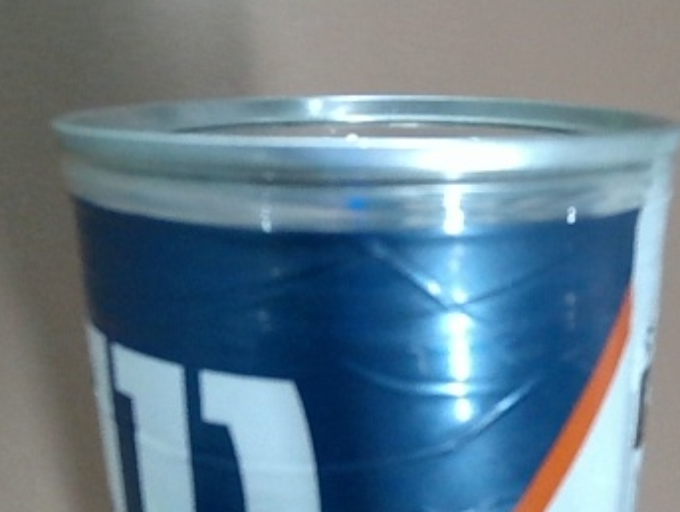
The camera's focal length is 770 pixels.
- range to the spot at pixel (492, 451): 8.3 centimetres.
- direct distance the spot at pixel (205, 141)–the spot at pixel (437, 387): 3.6 centimetres.
- camera-to-spot at pixel (437, 387) distance: 8.1 centimetres.
- the spot at pixel (298, 489) z-depth: 8.3 centimetres.
- the spot at pixel (141, 298) camera distance: 9.0 centimetres.
- depth of the spot at pixel (185, 288): 8.6 centimetres.
